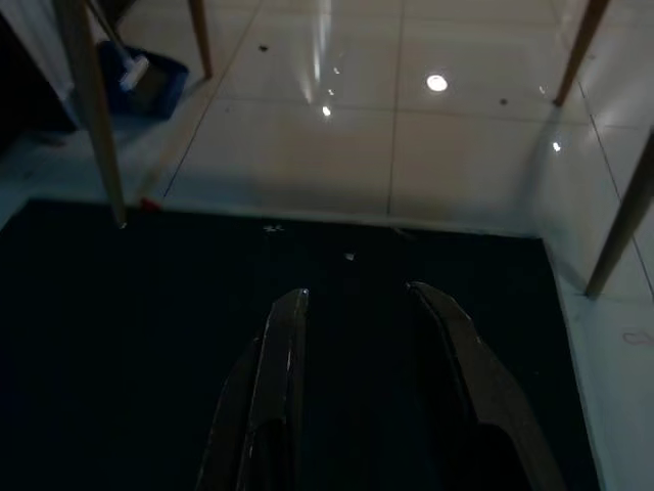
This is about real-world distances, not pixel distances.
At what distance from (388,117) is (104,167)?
767 mm

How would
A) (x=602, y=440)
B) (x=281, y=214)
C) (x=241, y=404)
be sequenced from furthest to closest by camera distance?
1. (x=281, y=214)
2. (x=602, y=440)
3. (x=241, y=404)

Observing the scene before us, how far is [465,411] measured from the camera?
71 millimetres

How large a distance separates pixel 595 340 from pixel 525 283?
6.41 inches

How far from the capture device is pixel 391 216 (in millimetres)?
1007

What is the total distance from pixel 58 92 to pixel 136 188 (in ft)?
1.210

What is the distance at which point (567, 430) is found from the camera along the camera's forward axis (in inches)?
28.83

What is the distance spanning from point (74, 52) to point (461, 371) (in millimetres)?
840

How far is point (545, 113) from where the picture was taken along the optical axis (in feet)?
4.011

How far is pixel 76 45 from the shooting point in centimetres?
69.1

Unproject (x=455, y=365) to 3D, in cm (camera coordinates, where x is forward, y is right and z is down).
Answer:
(7.8, 2.4, 2.4)

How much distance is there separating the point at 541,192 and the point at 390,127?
0.437 meters

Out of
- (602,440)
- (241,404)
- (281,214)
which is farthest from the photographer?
(281,214)

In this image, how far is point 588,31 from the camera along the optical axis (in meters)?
1.005

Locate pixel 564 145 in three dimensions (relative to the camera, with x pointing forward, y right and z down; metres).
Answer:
(1.142, 0.641, -0.256)

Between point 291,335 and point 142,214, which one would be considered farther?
point 142,214

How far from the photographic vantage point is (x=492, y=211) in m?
1.010

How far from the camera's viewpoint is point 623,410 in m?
0.752

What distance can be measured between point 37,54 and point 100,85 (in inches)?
19.62

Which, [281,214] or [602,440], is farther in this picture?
[281,214]

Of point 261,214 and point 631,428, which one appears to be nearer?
point 631,428

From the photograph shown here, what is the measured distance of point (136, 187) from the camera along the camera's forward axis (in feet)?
3.560

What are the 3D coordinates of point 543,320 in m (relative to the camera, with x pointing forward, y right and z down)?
(0.849, 0.434, 0.165)
